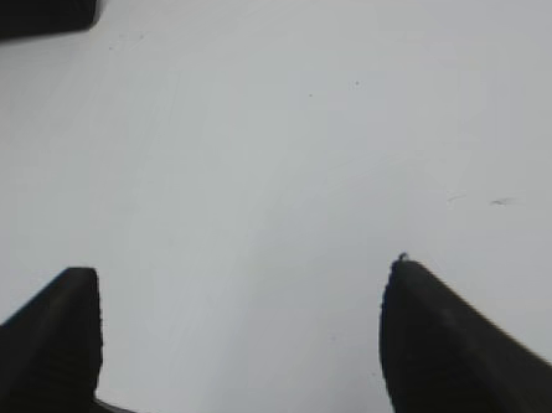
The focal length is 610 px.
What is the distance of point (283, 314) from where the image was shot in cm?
34.5

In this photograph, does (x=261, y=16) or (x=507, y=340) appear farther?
(x=261, y=16)

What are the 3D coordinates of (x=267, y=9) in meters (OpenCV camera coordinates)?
(-0.007, -0.157, 0.479)

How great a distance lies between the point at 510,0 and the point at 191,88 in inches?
10.67

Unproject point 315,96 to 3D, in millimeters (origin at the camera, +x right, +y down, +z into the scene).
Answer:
(28, -79, 434)

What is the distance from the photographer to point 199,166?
395 mm

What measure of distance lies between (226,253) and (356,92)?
0.159 meters

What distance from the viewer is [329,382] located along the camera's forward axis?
1.072 feet

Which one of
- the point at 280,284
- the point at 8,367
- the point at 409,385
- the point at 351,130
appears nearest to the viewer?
the point at 8,367

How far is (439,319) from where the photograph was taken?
0.316 feet

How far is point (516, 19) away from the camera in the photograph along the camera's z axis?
0.487 metres

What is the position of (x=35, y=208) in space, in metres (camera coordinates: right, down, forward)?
(-0.148, 0.002, 0.371)

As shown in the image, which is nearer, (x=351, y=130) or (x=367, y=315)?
(x=367, y=315)

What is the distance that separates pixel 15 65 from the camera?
0.432m

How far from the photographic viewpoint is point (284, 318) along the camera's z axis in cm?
34.4

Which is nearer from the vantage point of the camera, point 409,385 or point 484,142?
point 409,385

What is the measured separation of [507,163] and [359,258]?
128 millimetres

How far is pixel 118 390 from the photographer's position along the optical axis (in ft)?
1.042

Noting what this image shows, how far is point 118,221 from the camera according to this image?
0.370m

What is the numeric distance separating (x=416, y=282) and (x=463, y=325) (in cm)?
1.5

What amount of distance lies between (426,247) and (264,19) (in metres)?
0.221

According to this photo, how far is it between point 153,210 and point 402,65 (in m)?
0.216

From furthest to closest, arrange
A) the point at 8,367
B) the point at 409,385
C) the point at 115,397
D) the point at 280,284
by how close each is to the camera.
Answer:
the point at 280,284, the point at 115,397, the point at 409,385, the point at 8,367
